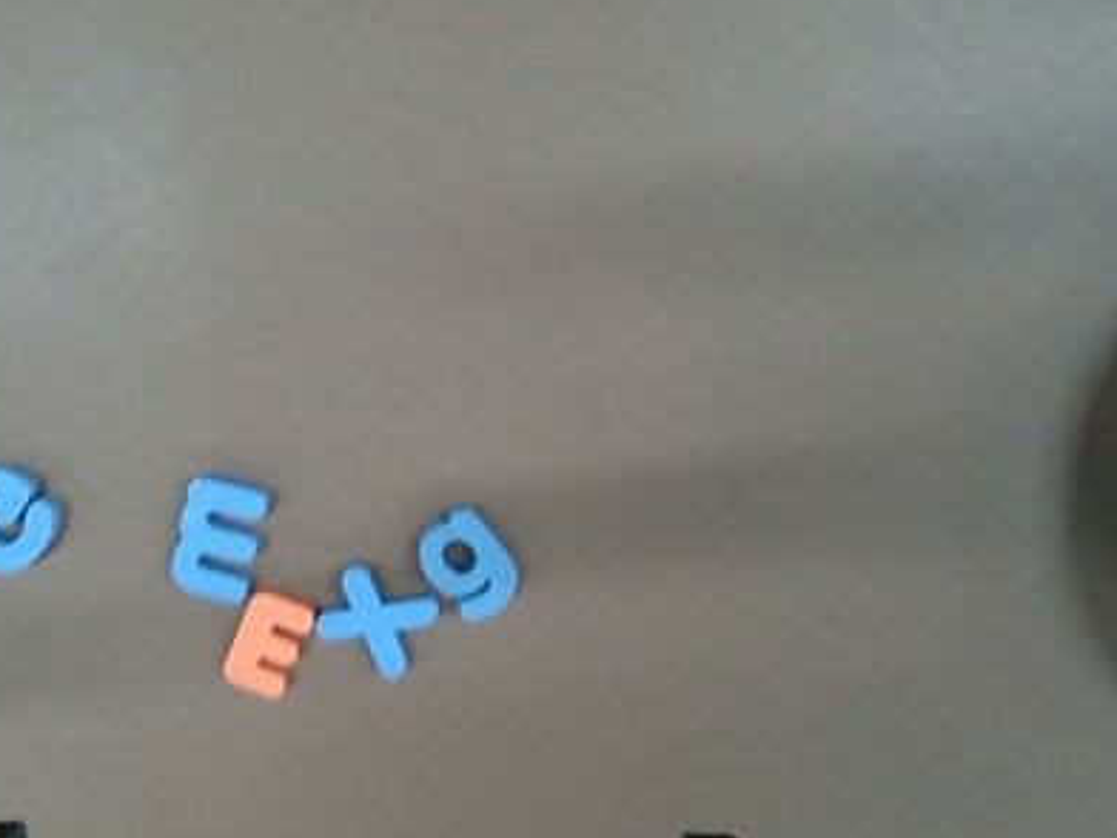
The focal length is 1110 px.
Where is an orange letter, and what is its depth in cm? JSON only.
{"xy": [266, 642], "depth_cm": 34.3}
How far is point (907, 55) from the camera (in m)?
0.314
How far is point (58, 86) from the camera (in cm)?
31.4
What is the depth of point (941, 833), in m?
0.369
